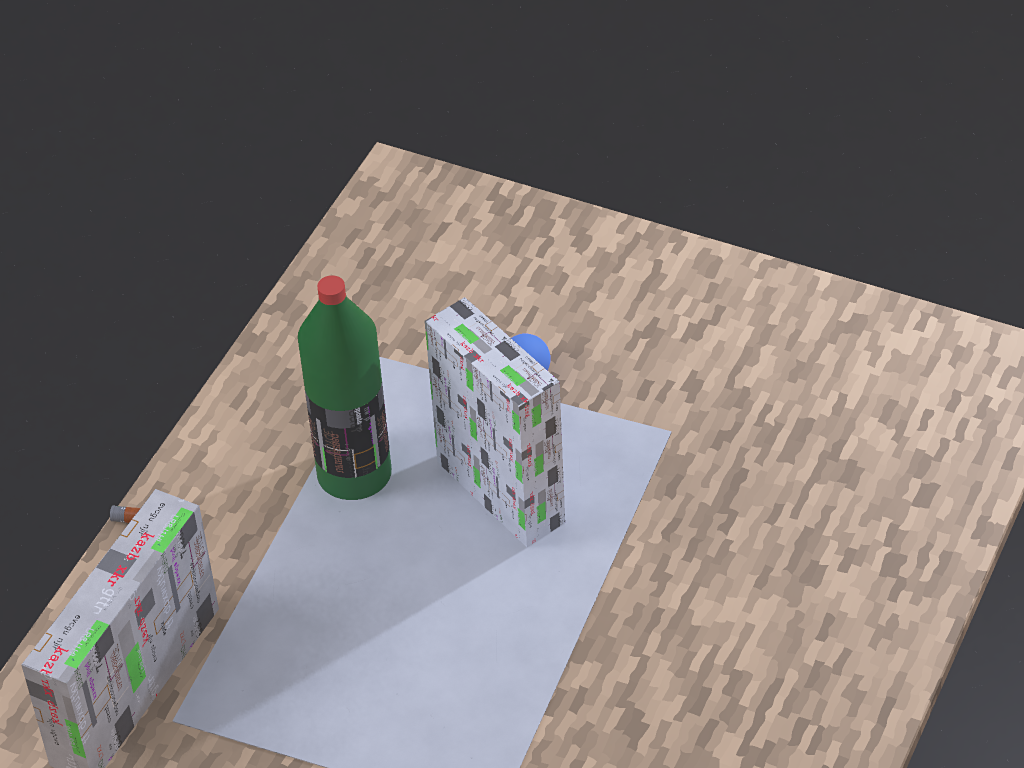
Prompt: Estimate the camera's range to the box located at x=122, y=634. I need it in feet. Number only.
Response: 9.7

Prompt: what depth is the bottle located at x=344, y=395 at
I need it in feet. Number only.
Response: 10.2

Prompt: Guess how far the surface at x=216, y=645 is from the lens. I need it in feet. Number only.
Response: 10.2

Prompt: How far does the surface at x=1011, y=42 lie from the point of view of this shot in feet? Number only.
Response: 16.1

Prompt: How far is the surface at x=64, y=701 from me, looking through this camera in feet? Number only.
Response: 9.5

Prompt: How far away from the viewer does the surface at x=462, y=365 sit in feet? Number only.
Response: 10.1

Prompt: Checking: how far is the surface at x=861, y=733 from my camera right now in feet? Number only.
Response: 9.9

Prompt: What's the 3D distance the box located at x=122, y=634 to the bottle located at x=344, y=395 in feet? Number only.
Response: 1.2

